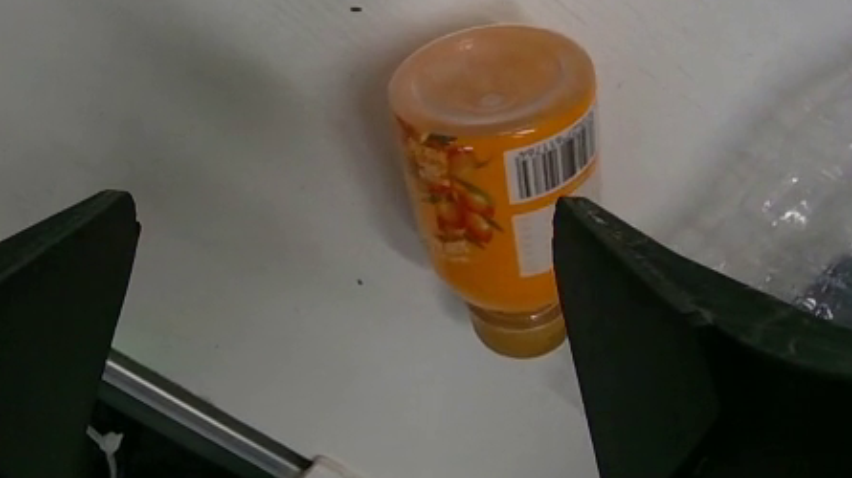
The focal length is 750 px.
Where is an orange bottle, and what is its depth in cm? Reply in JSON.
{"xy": [489, 102], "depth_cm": 21.8}
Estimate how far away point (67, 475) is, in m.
0.120
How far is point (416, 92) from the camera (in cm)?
22.8
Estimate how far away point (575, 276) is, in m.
0.133
